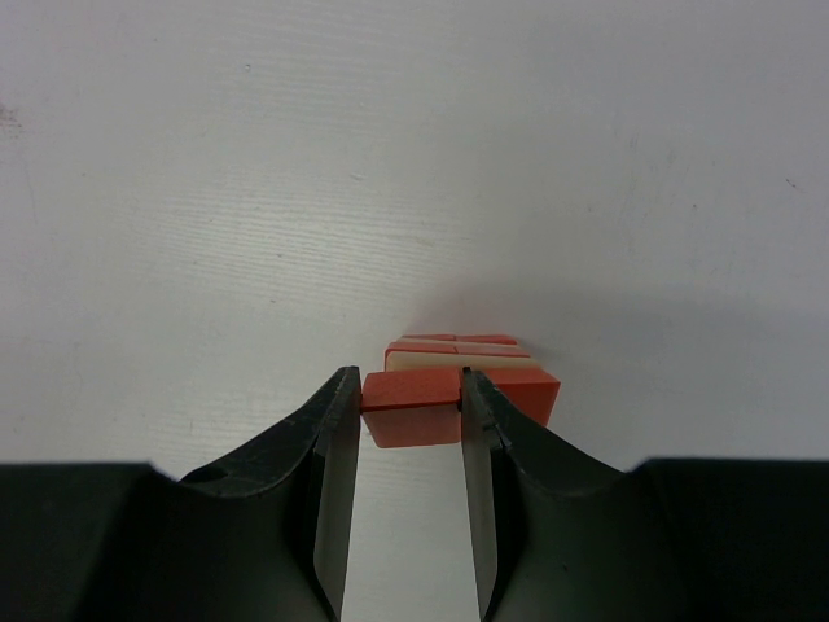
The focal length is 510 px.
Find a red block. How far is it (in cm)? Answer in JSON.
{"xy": [531, 389], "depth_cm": 16.5}
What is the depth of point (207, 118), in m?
0.280
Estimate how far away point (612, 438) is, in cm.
27.9
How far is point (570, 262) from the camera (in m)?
0.275
